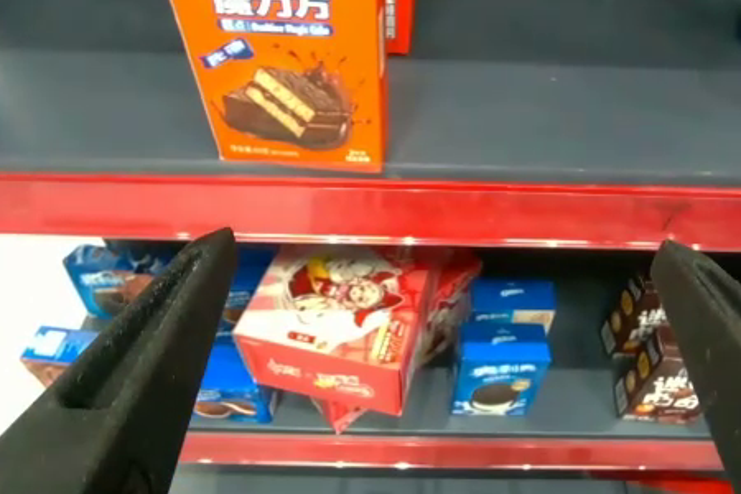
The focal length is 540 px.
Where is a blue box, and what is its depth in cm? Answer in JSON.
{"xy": [506, 356], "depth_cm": 58.4}
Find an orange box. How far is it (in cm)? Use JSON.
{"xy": [282, 37], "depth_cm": 26.9}
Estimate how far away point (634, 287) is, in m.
0.649
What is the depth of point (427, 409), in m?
0.687
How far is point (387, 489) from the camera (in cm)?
104.1
